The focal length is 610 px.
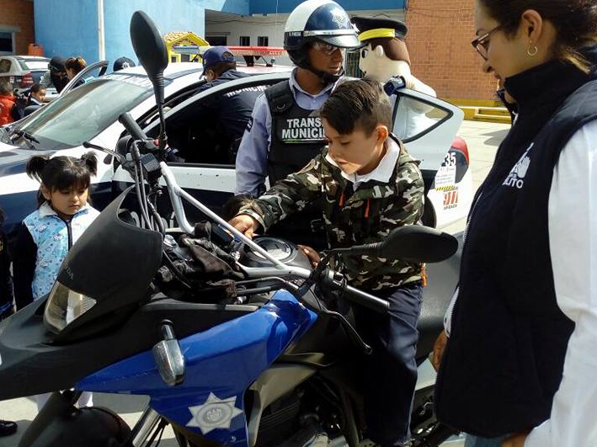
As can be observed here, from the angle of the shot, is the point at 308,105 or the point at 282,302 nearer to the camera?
the point at 282,302

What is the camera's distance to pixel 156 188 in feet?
5.99

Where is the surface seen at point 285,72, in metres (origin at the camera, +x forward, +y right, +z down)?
(4.41, -0.09, -1.10)

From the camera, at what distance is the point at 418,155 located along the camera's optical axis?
434 cm

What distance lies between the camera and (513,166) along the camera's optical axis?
1347 mm

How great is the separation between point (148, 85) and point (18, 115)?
385 centimetres

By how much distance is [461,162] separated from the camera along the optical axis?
4.82 metres

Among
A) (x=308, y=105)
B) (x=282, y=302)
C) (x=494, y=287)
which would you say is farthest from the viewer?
(x=308, y=105)

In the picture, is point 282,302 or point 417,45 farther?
point 417,45

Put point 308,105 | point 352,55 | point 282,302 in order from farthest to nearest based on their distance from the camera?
point 352,55
point 308,105
point 282,302

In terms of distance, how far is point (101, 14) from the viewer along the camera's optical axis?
16350mm

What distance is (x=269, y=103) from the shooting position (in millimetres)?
2942

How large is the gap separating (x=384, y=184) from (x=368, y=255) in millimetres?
554

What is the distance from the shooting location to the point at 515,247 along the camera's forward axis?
1.26 meters

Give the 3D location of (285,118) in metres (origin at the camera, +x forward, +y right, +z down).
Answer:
(2.91, -0.06, -0.50)

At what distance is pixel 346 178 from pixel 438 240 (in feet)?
2.13

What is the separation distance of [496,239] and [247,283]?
698 millimetres

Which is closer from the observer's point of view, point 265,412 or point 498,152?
point 498,152

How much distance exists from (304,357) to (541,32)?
1095mm

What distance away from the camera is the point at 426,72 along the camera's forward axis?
68.7 ft

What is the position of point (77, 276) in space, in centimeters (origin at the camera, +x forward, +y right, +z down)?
(145, -53, 13)

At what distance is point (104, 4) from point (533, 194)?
19825mm

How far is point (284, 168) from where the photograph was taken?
2992 mm
